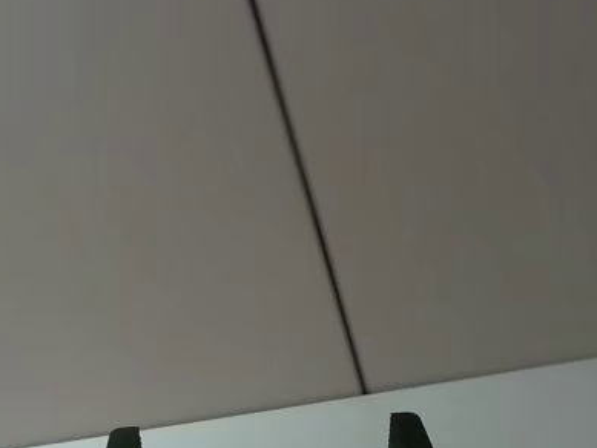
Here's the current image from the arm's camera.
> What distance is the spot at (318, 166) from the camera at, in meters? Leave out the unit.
0.367
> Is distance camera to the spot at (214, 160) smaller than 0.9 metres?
Yes
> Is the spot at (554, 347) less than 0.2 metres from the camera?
No
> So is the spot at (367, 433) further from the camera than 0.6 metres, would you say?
No
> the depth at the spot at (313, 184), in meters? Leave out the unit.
0.372
